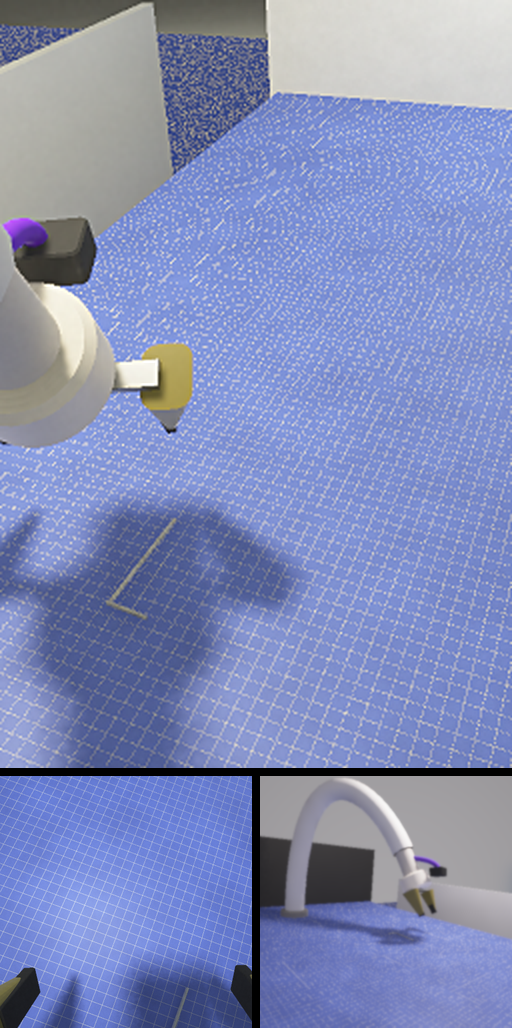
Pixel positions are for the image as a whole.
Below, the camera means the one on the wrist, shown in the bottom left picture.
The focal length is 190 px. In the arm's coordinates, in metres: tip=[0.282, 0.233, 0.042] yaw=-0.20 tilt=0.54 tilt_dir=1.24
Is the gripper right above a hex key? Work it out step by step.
Hex key: pixel (175, 1023)
Spot straight below the gripper: (129, 968)
Offset right in the image ≈ 0.038 m
Offset up in the image ≈ -0.044 m
Image right, in the arm's axes = (cos(yaw), sin(yaw)) = (cos(-0.20), sin(-0.20)) = (0.980, -0.199)
Image up, in the arm's axes = (-sin(yaw), cos(yaw)) = (0.199, 0.980)
Move = offset right × image right + offset up × image up = 0.038 × (0.980, -0.199) + (-0.044) × (0.199, 0.980) = (0.028, -0.051) m
Goal = tip + move = (0.282, 0.233) + (0.028, -0.051) = (0.310, 0.182) m
Length of the move = √(0.028² + (-0.051)²) = 0.058 m
Lined up (within 0.02 m)? 0.058 ≥ 0.02, so no
